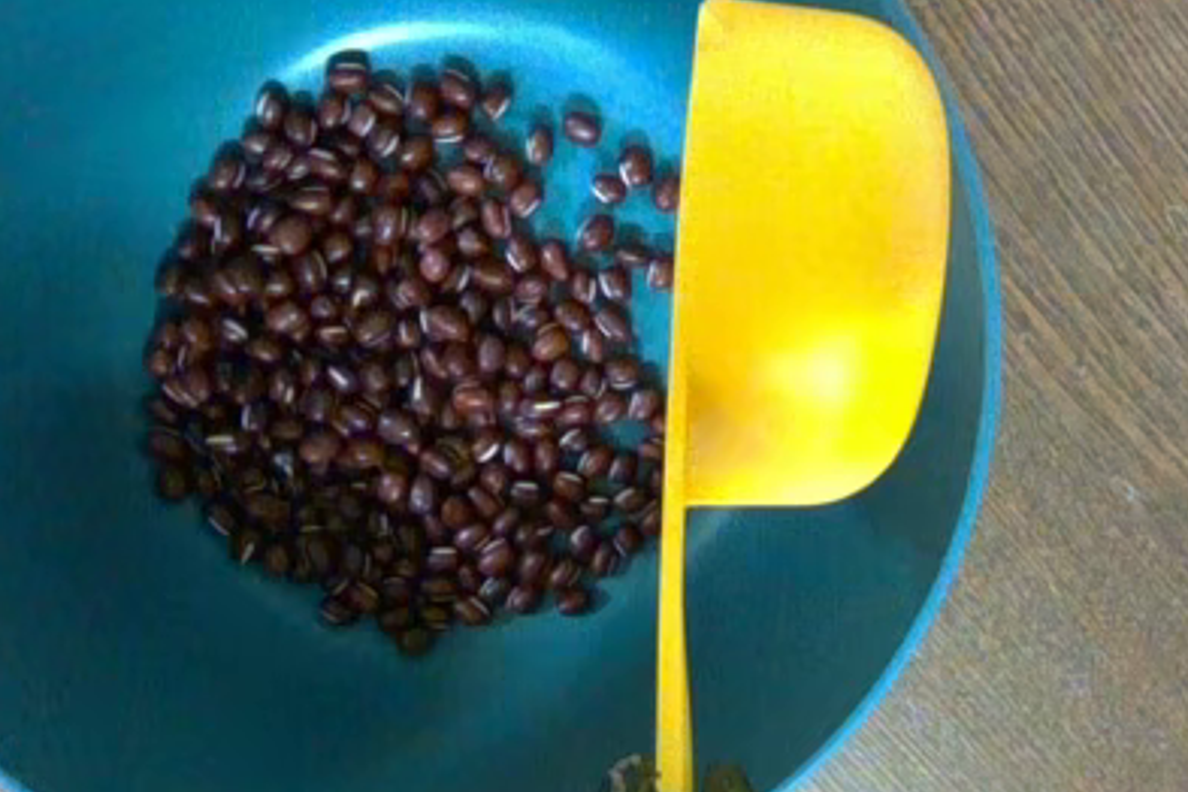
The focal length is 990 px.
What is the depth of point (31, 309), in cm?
17.0
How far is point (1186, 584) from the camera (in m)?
0.260
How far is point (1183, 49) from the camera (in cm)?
23.8
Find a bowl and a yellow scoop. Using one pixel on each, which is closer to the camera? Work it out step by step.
Bowl: pixel (346, 781), depth ≈ 17.4 cm
Yellow scoop: pixel (814, 122), depth ≈ 10.5 cm
Compare the depths: 10.5 < 17.4
Closer: yellow scoop
